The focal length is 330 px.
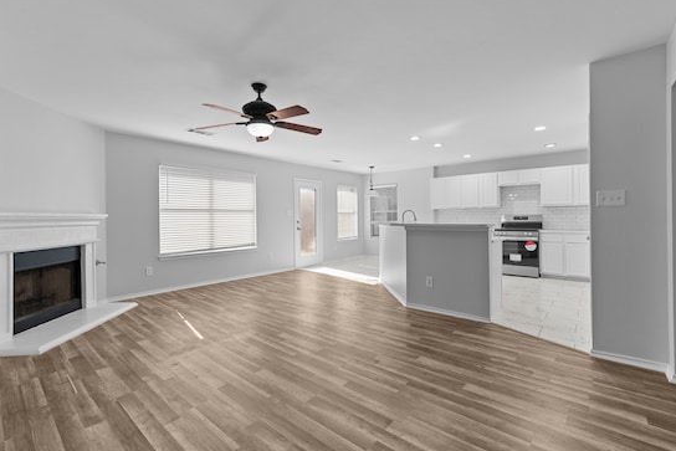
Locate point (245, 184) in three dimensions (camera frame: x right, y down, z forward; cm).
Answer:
(-184, -82, 649)

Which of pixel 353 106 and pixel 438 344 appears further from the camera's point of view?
pixel 353 106

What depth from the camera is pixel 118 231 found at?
481cm

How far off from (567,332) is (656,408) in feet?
4.50

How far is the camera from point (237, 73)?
2859 millimetres

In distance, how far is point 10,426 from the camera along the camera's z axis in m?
1.94

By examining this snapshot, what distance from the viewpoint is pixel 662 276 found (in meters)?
2.49

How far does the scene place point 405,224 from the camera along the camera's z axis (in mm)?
4418

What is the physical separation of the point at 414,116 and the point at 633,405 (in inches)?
134

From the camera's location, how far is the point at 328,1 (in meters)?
1.92

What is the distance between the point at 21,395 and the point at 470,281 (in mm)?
4071

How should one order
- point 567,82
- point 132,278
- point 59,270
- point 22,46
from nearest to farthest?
point 22,46 → point 567,82 → point 59,270 → point 132,278

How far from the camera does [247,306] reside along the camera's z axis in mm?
4440

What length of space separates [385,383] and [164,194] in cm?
460

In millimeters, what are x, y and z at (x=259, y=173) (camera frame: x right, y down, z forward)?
(-1630, -1086, 6719)

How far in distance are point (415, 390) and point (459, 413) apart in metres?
0.33

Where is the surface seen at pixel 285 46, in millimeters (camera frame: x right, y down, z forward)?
(-396, -1344, 2421)

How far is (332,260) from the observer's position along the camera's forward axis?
8559 millimetres

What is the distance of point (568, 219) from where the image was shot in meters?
6.45

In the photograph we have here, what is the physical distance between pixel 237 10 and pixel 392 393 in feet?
8.77

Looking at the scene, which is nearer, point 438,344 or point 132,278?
point 438,344

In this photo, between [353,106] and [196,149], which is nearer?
[353,106]

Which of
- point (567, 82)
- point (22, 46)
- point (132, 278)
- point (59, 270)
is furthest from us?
point (132, 278)
